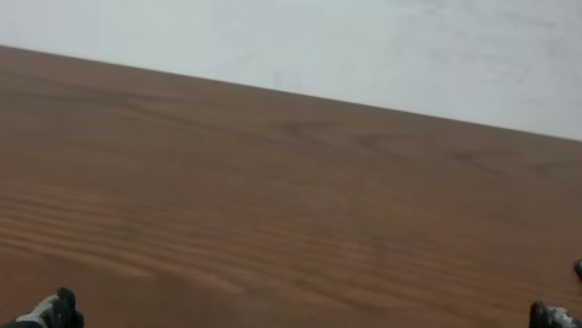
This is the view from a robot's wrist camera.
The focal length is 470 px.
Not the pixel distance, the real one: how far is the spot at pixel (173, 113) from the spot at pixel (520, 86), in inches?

17.0 in

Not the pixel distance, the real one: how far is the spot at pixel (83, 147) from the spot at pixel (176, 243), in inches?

6.4 in

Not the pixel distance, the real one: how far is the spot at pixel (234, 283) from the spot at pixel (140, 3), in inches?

16.0 in

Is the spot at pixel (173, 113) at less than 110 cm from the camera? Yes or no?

Yes

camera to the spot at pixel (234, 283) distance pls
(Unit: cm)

32.9 cm

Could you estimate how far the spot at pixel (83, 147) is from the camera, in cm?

45.2 cm

